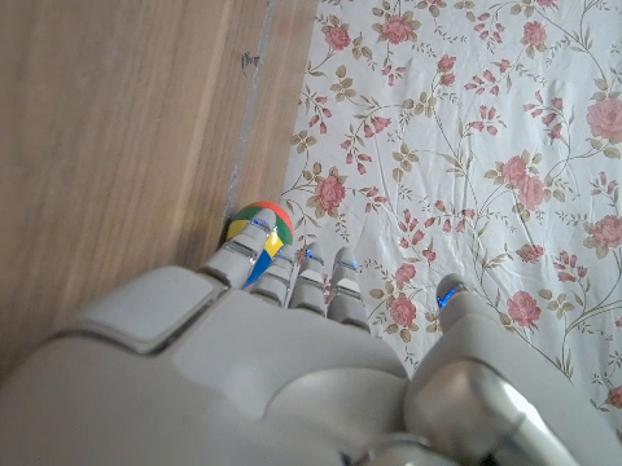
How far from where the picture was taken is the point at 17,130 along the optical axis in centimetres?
8.1

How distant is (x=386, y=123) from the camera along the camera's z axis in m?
0.555

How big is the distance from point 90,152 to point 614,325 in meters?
0.768

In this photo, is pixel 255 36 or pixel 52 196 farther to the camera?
pixel 255 36

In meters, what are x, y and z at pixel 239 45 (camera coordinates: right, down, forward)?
(-0.053, -0.128, 0.221)

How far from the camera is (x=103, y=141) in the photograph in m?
0.110

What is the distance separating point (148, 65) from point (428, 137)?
0.527 metres

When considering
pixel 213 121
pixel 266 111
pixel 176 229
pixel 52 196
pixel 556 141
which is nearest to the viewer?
pixel 52 196

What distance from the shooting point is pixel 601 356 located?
1.630 feet

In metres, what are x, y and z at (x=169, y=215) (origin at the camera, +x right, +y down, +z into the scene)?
(-0.078, -0.009, 0.163)

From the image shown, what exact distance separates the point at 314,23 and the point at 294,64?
0.197m

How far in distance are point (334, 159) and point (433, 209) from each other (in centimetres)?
20.5

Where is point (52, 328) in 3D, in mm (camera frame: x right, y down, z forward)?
(-87, 30, 101)

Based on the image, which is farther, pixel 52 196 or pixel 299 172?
pixel 299 172

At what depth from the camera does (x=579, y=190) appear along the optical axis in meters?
0.529

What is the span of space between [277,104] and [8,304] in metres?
0.344

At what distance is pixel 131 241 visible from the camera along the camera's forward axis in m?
0.135

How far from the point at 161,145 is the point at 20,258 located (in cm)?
7.6

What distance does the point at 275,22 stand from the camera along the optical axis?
12.09 inches

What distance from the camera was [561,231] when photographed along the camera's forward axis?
20.66 inches

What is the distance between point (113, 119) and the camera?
0.113 m

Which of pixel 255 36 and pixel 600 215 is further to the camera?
pixel 600 215

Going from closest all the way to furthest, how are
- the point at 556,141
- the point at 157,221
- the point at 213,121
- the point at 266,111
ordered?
the point at 157,221 < the point at 213,121 < the point at 266,111 < the point at 556,141
